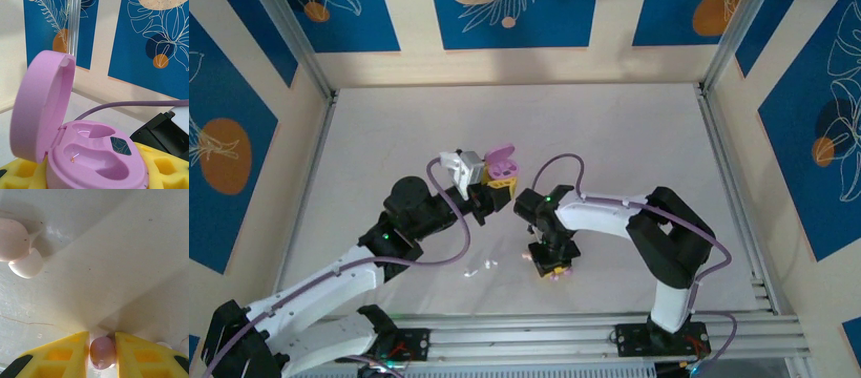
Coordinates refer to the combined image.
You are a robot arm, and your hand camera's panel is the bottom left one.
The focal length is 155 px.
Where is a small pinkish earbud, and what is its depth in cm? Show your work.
Location: (102, 352)
Edges: (101, 337), (104, 369)
Size in pixels = √((104 − 101)² + (369 − 337)²) = 32 px
Physical size ≈ 1.7 cm
Distance from the camera = focal length × physical size / size in pixels = 155 × 1.7 / 32 = 8.2 cm
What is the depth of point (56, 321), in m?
0.091
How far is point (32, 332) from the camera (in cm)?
10.3
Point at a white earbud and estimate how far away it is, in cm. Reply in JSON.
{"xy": [2, 239], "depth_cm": 5.0}
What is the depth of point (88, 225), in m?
0.054
